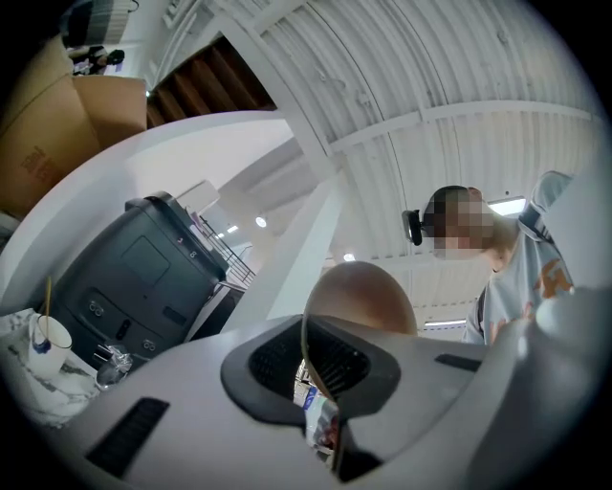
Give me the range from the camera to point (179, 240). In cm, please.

Roughly 47.7 centimetres.

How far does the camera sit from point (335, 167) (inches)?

Point (335, 167) sits about 59.0 inches away.

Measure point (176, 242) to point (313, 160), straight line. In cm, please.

Straight line: 146.5 centimetres.

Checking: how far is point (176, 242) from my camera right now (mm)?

I'd estimate 465 millimetres.

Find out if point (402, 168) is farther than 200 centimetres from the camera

No

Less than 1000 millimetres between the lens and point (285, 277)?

Yes

